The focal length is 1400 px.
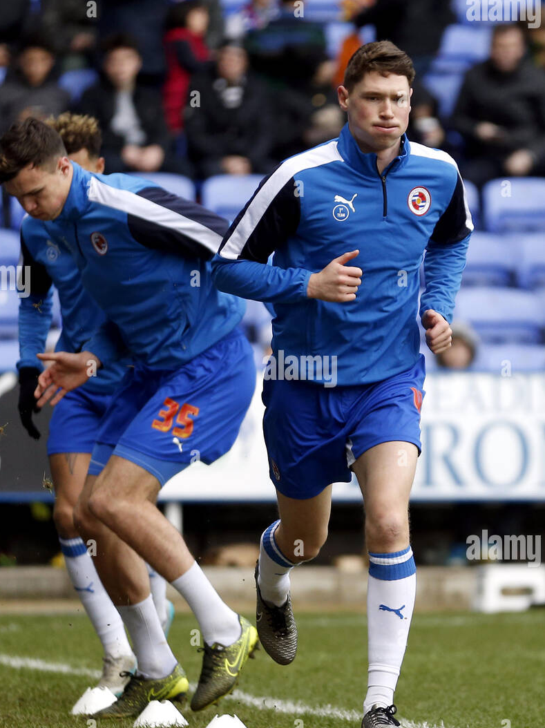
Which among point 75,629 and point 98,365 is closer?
point 98,365

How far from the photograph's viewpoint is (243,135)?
1313cm

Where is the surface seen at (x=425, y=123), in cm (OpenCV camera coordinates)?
(142, -223, 1303)

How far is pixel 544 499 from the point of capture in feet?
35.2

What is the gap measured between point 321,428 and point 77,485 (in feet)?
5.02

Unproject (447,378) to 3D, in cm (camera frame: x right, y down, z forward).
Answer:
(135, 11, 1076)

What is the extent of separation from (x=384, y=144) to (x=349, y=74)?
0.86 ft

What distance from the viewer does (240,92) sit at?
43.0 ft

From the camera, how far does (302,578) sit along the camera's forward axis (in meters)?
10.8

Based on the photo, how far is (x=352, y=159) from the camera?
4.70m

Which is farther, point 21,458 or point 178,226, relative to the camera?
point 21,458

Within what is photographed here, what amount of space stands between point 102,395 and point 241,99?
7.50 metres

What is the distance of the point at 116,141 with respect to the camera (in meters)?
12.7

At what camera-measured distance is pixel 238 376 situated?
5516mm

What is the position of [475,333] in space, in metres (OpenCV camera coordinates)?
(1.76, -0.27, 12.16)

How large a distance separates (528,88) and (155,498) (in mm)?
9411

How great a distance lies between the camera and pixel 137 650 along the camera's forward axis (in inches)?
214

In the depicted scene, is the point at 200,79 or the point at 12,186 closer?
the point at 12,186

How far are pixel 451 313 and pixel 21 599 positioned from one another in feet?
21.2

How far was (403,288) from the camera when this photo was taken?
15.6 feet

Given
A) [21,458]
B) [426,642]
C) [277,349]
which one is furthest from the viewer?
[21,458]

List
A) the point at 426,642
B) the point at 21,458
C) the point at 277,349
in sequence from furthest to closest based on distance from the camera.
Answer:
1. the point at 21,458
2. the point at 426,642
3. the point at 277,349

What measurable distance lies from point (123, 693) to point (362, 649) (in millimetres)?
2646
